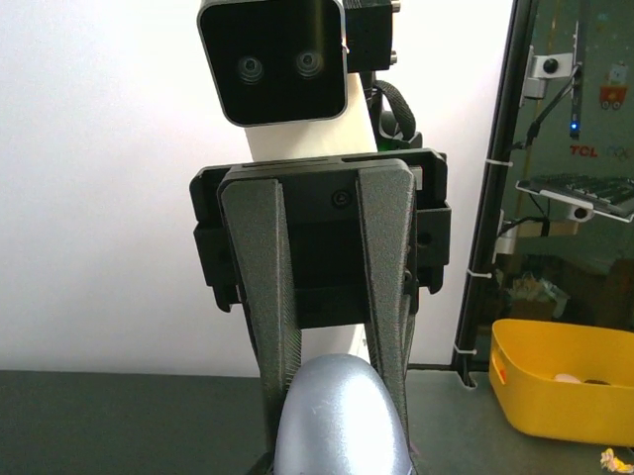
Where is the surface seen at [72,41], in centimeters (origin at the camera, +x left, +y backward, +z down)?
(37.6, -68.5, -30.3)

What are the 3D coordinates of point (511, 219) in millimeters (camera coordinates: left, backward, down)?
(-352, -756, -33)

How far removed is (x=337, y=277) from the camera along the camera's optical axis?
0.171 m

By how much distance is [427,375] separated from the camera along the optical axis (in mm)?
819

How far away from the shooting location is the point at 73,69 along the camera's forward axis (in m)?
0.696

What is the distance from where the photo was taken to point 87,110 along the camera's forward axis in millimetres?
714

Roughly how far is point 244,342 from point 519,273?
2.509m

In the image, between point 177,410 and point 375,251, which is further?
point 177,410

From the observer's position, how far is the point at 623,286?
2.824 metres

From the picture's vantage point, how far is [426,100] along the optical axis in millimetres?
711

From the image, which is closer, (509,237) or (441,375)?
(509,237)

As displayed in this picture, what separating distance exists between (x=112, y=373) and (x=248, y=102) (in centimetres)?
77.5

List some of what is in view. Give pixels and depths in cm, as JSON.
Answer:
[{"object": "yellow bin", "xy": [598, 386], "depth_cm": 60.1}]

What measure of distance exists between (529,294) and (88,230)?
283.9 cm

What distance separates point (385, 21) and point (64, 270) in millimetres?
807

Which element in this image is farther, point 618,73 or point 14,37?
point 618,73

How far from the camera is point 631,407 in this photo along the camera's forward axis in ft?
1.990

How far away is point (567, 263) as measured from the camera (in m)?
2.792
